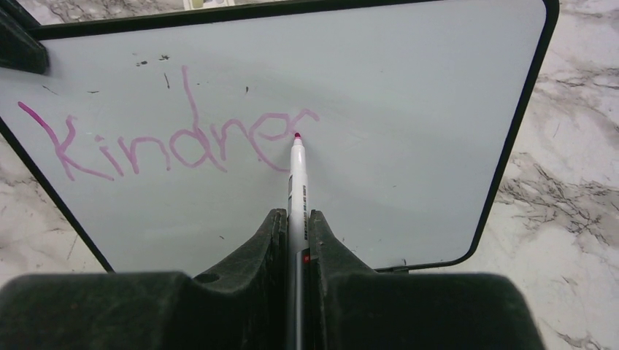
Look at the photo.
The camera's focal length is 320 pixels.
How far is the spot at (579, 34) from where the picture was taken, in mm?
Approximately 367 millimetres.
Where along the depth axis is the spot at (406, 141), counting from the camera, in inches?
7.6 inches, roughly.
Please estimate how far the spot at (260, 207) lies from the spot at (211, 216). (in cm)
It's about 3.6 centimetres.
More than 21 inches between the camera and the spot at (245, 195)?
no
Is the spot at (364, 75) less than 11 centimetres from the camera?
no
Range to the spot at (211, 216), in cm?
The camera is 22.2 centimetres from the spot at (211, 216).
